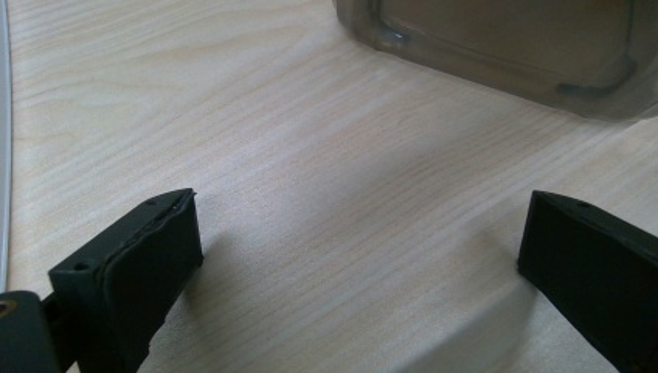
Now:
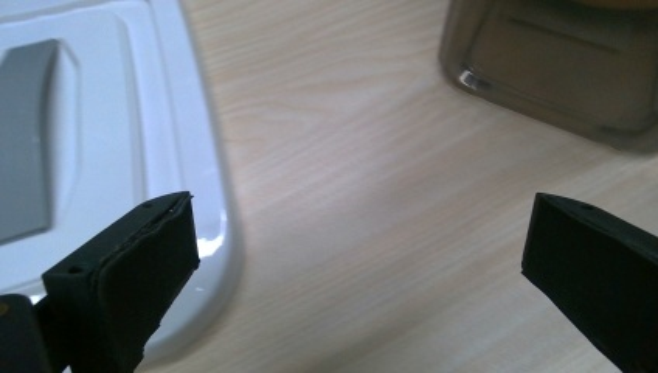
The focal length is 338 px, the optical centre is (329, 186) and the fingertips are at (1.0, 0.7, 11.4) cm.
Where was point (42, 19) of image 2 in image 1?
out of view
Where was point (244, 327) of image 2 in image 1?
out of view
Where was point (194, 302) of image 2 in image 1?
out of view
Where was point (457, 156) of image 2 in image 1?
[356, 138]
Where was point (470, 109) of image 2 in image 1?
[380, 71]
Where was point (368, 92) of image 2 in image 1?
[237, 57]
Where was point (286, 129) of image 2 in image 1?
[111, 117]
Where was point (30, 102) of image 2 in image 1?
out of view
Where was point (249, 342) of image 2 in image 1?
out of view
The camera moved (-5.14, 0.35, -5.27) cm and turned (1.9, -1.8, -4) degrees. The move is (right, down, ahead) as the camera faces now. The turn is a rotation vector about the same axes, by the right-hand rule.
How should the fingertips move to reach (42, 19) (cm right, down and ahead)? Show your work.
Match in image 1: out of view, so can't triangulate
Estimated depth ≈ 20.9 cm
Right of the camera ≈ -17.9 cm
Down from the camera ≈ -10.4 cm
From the fingertips = (right, down, depth) - fingertips = (-17.9, -10.4, 20.9) - (1.0, 0.7, 11.4) = (-18.9, -11.1, 9.5) cm
Between the fingers? no
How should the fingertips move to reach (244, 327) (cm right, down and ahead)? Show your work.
Match in image 1: out of view, so can't triangulate
Estimated depth ≈ 13.4 cm
Right of the camera = (x - centre x) * depth / focal length = (244 - 329) * 13.4 / 338 = -3.4 cm
Down from the camera = (y - centre y) * depth / focal length = (327 - 186) * 13.4 / 338 = 5.6 cm
From the fingertips = (right, down, depth) - fingertips = (-3.4, 5.6, 13.4) - (1.0, 0.7, 11.4) = (-4.4, 4.9, 2.0) cm
Between the fingers? no
